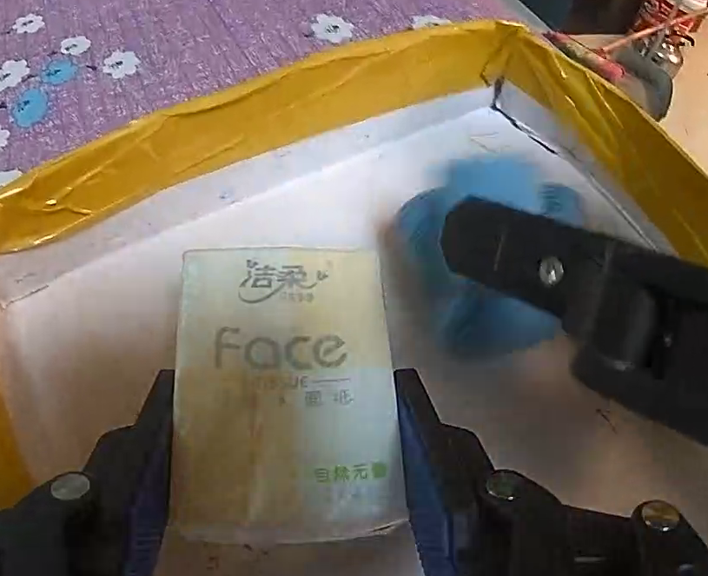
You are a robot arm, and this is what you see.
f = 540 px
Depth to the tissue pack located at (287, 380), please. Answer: The camera is 108 mm from the tissue pack located at (287, 380).
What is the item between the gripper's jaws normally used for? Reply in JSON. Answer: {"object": "pack of facial tissues", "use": "wiping the face or hands"}
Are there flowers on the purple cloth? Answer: Yes, the purple cloth has white and blue flowers on it.
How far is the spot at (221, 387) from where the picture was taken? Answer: It's roughly 105 mm from the lens.
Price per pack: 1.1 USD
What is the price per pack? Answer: 1.1 USD
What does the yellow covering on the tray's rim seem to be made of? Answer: It seems to be made of shiny plastic tape.
